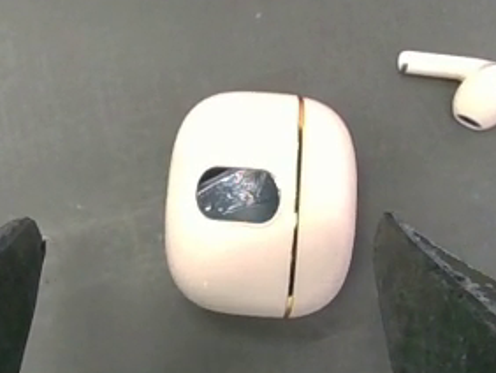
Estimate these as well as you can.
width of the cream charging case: 4.4 cm
